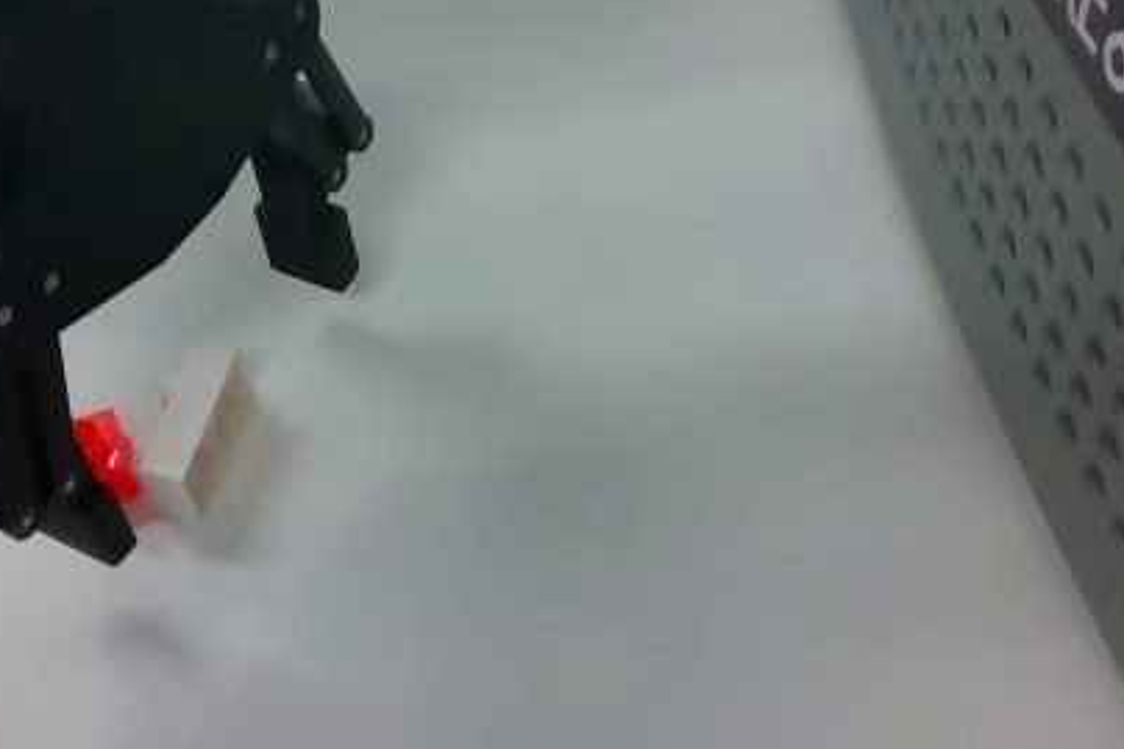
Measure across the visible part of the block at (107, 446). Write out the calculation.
Physical size ≈ 1.9 cm
Opposite edges: (90, 412), (134, 499)
Size in the image = √((134 - 90)² + (499 - 412)²) = 97 px
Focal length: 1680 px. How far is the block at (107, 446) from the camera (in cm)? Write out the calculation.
Depth = focal length · physical size / size in the image = 1680 · 1.9 / 97 = 32.9 cm
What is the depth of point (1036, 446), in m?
0.291
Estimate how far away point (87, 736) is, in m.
0.301
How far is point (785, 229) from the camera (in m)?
0.350
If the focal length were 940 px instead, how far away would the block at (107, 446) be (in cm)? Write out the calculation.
Depth = focal length · physical size / size in the image = 940 · 1.9 / 97 = 18.4 cm
